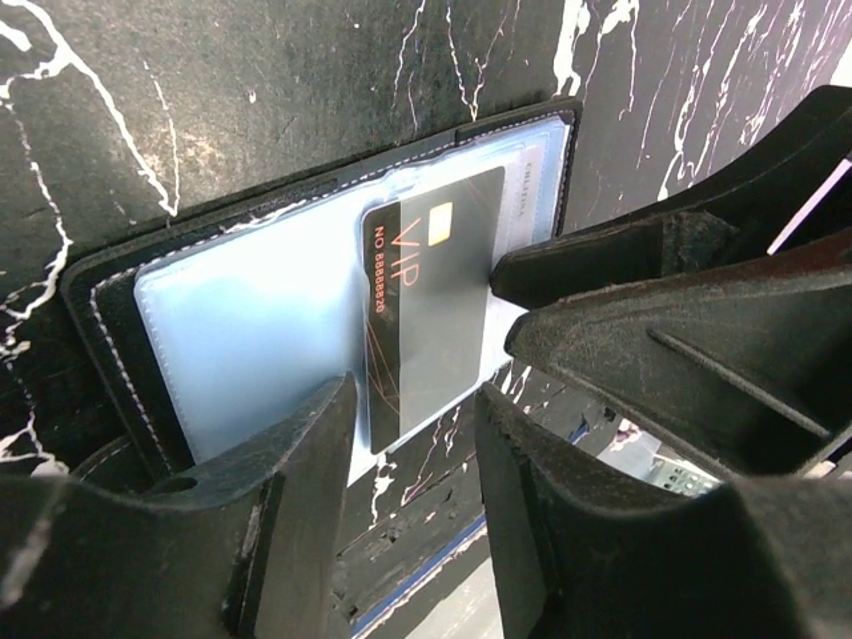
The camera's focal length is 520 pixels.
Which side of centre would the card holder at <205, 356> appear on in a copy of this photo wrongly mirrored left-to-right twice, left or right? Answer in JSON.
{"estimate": "left"}
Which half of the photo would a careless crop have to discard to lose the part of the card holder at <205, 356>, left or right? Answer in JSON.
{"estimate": "left"}
